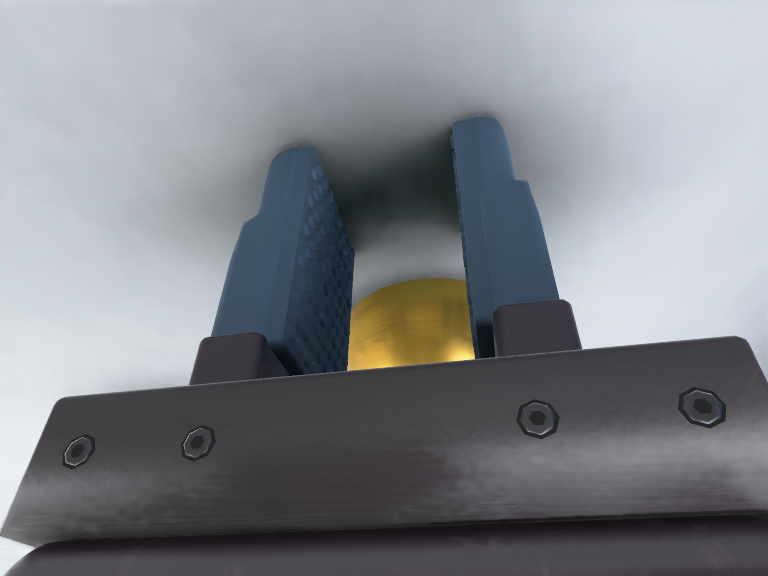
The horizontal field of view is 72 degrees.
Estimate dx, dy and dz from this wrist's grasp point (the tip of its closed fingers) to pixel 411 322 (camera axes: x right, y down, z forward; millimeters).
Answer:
(4, 32, 17)

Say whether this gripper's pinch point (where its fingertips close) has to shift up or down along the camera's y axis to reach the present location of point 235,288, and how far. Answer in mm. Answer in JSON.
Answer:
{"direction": "down", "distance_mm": 23}

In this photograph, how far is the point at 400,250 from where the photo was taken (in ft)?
0.476

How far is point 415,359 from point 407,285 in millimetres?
22

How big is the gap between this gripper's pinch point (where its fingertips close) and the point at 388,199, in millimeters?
2

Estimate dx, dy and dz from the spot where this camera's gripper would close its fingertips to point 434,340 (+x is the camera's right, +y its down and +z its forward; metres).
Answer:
(0.011, 0.037, 0.017)

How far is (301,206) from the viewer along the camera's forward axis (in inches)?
4.13

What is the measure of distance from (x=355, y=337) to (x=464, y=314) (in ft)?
0.109

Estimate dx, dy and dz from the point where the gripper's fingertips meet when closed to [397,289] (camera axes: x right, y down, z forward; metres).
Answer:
(0.001, 0.023, 0.026)

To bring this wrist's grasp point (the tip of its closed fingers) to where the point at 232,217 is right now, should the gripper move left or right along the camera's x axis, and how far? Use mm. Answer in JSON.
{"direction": "left", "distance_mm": 42}

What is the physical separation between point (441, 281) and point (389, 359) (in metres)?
0.027

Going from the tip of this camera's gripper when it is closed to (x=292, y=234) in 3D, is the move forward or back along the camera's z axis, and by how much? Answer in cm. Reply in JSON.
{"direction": "back", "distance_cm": 2.9}

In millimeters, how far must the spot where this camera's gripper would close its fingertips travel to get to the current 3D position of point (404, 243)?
17

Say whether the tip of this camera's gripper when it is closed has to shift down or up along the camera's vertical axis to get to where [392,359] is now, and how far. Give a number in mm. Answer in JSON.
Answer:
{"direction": "down", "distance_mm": 43}

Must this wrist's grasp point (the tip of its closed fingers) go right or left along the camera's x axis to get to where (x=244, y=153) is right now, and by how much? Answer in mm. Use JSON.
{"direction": "left", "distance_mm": 35}

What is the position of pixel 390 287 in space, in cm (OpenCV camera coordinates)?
(0.2, 0.0, 15.7)

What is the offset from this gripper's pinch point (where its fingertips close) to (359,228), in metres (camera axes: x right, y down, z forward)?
(-0.010, 0.007, 0.009)

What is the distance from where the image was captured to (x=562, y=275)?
153mm

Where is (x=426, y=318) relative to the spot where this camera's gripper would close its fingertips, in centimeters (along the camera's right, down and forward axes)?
(0.9, 3.1, 1.7)

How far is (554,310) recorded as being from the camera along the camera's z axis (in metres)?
0.076
